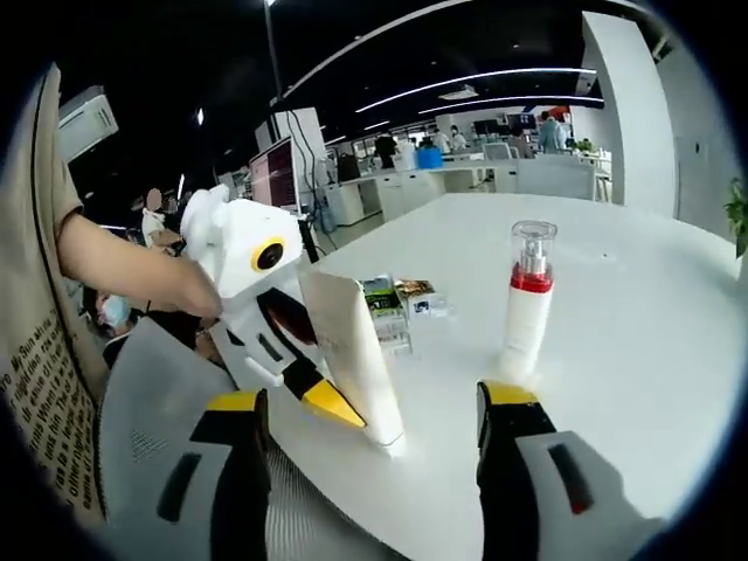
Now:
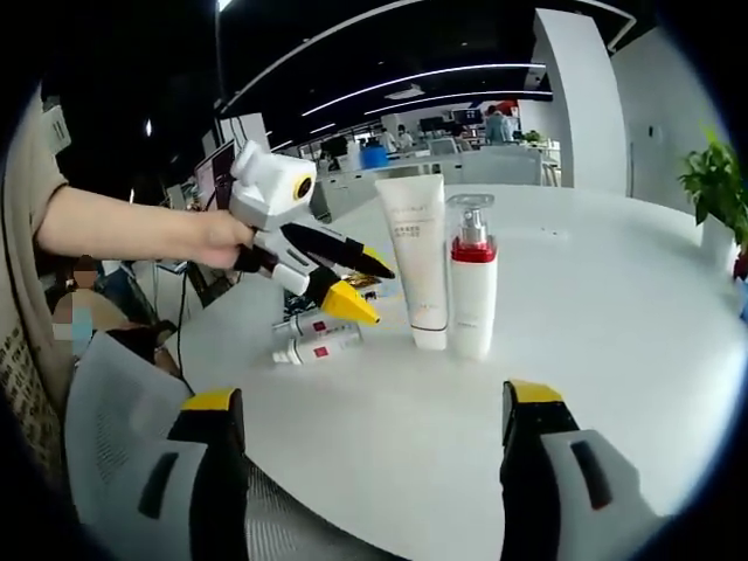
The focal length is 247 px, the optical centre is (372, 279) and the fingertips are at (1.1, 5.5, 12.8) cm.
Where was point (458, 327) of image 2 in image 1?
[507, 350]
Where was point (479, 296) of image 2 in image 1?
[531, 323]
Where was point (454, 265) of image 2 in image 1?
[510, 292]
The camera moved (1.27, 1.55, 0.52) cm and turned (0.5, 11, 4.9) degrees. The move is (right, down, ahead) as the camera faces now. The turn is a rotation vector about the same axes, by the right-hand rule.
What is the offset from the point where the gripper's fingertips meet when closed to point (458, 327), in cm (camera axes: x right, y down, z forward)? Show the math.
In image 1: (507, 350)
Lens distortion: too large to triangulate
Estimated depth ≈ 22.7 cm
Right of the camera ≈ 8.4 cm
Down from the camera ≈ 4.7 cm
From the fingertips = (right, down, depth) − fingertips = (8.4, 4.7, 22.7) − (1.1, 5.5, 12.8) = (7.3, -0.8, 9.9) cm
If I closed now, would that point be between the fingertips? no
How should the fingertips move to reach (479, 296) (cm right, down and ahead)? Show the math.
In image 1: (531, 323)
Lens distortion: too large to triangulate
Estimated depth ≈ 19.6 cm
Right of the camera ≈ 9.2 cm
Down from the camera ≈ 1.4 cm
From the fingertips = (right, down, depth) − fingertips = (9.2, 1.4, 19.6) − (1.1, 5.5, 12.8) = (8.1, -4.1, 6.8) cm
If I closed now, would that point be between the fingertips? no
